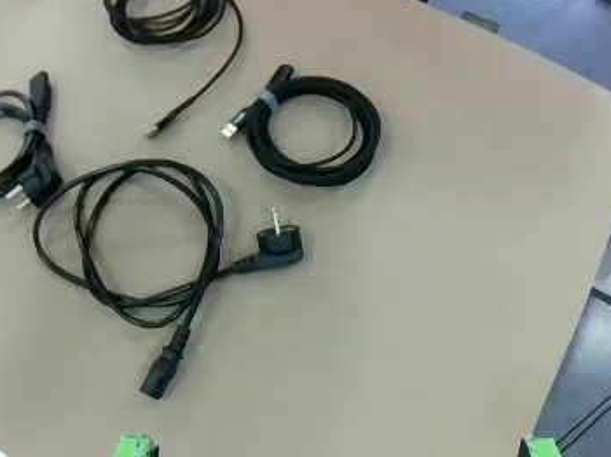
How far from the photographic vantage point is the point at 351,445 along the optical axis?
0.483 metres

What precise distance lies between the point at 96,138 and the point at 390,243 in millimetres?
300

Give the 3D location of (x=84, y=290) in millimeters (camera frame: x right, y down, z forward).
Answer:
(-196, 52, 539)

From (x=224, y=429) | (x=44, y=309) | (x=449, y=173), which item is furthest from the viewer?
(x=449, y=173)

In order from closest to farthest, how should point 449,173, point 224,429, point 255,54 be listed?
point 224,429
point 449,173
point 255,54

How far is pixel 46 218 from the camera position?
22.36 inches

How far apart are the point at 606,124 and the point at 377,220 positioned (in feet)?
0.879

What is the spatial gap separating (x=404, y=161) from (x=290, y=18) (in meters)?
0.206

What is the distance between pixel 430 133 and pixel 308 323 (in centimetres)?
21.7

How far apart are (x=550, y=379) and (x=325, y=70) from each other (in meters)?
0.362

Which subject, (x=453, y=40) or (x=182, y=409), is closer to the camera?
(x=182, y=409)

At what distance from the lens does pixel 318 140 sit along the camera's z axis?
591 mm

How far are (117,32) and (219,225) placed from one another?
0.887 ft

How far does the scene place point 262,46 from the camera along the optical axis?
638mm

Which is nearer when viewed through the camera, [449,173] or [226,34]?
[449,173]

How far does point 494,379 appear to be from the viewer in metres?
0.501

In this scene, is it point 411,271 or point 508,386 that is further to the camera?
point 411,271

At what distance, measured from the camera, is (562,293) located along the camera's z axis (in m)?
0.529

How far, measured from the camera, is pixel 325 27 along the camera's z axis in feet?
2.121

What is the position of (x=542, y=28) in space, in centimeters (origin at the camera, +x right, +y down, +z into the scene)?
(70.2, -61.2, 176.2)

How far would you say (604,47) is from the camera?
5.678ft

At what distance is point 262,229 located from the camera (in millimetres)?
556

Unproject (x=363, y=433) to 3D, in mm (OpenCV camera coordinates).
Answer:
(47, 163, 487)
